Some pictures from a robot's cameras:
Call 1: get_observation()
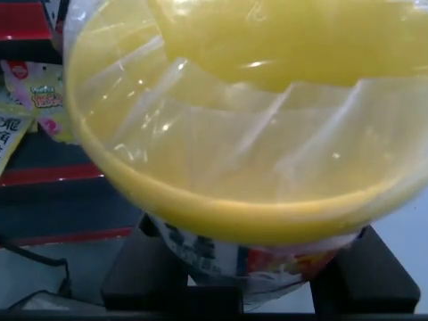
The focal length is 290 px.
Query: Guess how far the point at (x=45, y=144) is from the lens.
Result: Depth: 28.3 inches.
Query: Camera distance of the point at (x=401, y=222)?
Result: I'd estimate 51.5 inches.
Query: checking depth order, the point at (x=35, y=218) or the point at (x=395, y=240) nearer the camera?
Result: The point at (x=35, y=218) is closer.
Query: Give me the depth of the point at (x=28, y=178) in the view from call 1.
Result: Looks like 27.5 inches.
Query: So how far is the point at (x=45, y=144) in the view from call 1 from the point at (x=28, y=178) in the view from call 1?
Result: Estimated: 3.5 inches.
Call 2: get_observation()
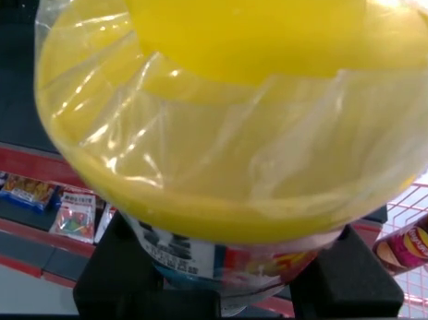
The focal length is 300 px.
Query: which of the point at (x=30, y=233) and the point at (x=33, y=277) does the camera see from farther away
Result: The point at (x=33, y=277) lies farther out.
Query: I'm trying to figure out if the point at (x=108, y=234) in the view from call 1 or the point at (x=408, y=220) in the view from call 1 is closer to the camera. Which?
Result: The point at (x=108, y=234) in the view from call 1, I think.
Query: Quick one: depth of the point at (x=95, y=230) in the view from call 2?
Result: It's about 29.7 inches away.
